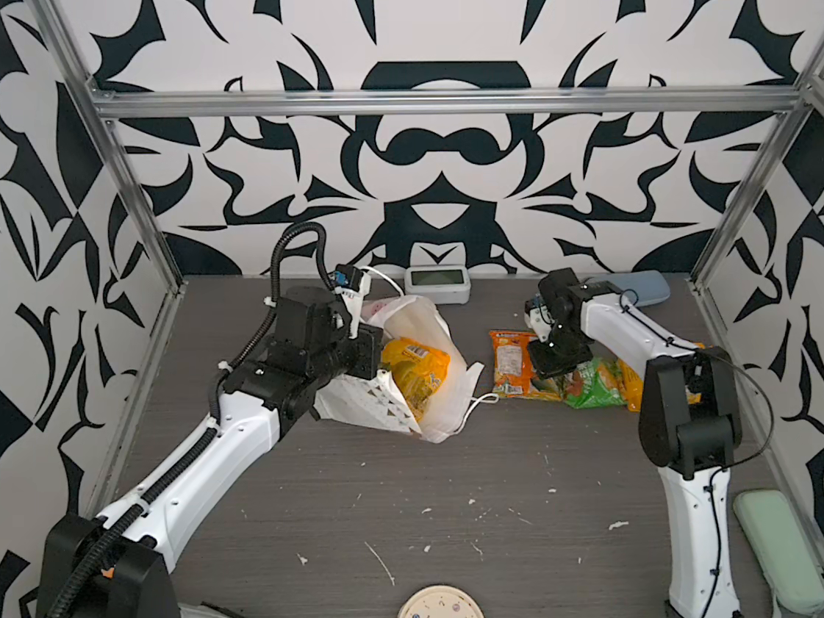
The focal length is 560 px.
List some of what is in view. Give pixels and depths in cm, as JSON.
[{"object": "white digital clock", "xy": [443, 281], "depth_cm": 129.4}]
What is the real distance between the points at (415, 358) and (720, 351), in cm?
48.3
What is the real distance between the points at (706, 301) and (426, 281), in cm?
63.6
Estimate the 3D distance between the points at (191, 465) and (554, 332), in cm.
61.2
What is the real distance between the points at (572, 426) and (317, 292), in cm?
56.9
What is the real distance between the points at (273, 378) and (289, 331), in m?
0.059
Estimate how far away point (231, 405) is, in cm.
55.9
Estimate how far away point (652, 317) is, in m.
1.181
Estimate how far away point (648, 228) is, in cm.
119.2
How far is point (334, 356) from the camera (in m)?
0.694
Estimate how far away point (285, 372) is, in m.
0.625
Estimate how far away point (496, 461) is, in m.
0.962
